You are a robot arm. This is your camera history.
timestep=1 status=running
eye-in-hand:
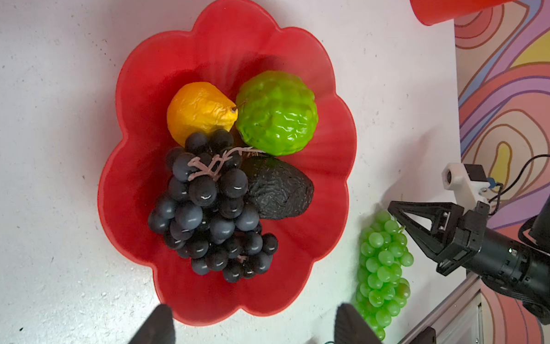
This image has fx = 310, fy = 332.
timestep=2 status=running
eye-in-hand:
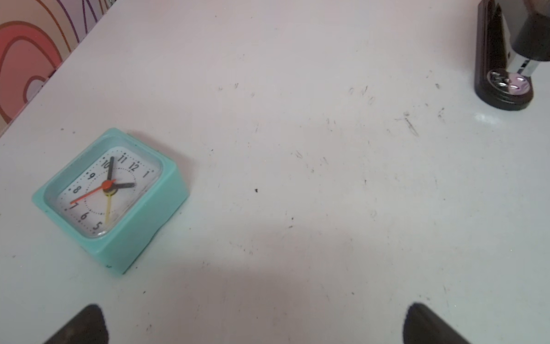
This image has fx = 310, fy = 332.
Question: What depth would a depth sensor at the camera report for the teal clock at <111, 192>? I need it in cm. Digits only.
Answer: 16.3

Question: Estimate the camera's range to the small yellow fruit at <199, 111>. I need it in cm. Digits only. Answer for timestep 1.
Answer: 22.6

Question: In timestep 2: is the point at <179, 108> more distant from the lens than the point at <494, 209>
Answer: Yep.

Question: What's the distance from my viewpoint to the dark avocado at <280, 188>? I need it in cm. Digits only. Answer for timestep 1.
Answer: 27.2

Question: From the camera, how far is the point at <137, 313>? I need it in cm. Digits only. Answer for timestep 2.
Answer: 16.0

